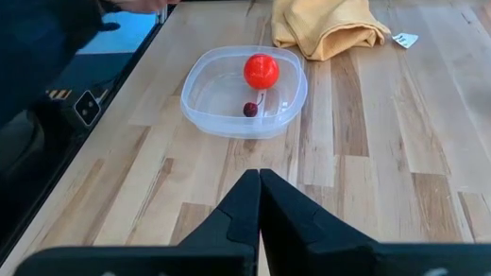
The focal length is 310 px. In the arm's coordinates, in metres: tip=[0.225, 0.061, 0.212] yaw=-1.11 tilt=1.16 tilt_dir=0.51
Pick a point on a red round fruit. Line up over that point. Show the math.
Red round fruit: at (261, 70)
Where the gripper would land: below the picture
Error right in the picture ≈ 0.012 m
Error up in the picture ≈ 0.322 m
Picture right, in the arm's axes = (cos(yaw), sin(yaw)) = (cos(-1.11), sin(-1.11)) = (0.445, -0.896)
Picture up, in the arm's axes = (-sin(yaw), cos(yaw)) = (0.896, 0.445)
Move = error right * picture right + error up * picture up = 0.012 * (0.445, -0.896) + 0.322 * (0.896, 0.445) = (0.294, 0.133) m
Goal = tip + move = (0.225, 0.061) + (0.294, 0.133) = (0.519, 0.194) m
Length of the move = sqrt(0.294^2 + 0.133^2) = 0.323 m
Lined up to begin with (within 0.02 m)? 0.323 >= 0.02, so no
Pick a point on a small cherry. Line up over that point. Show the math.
Small cherry: at (250, 108)
Where the gripper would land: below the picture
Error right in the picture ≈ -0.007 m
Error up in the picture ≈ 0.277 m
Picture right, in the arm's axes = (cos(yaw), sin(yaw)) = (cos(-1.11), sin(-1.11)) = (0.445, -0.896)
Picture up, in the arm's axes = (-sin(yaw), cos(yaw)) = (0.896, 0.445)
Move = error right * picture right + error up * picture up = -0.007 * (0.445, -0.896) + 0.277 * (0.896, 0.445) = (0.245, 0.130) m
Goal = tip + move = (0.225, 0.061) + (0.245, 0.130) = (0.470, 0.191) m
Length of the move = sqrt(0.245^2 + 0.130^2) = 0.277 m
Lined up to begin with (within 0.02 m)? 0.277 >= 0.02, so no
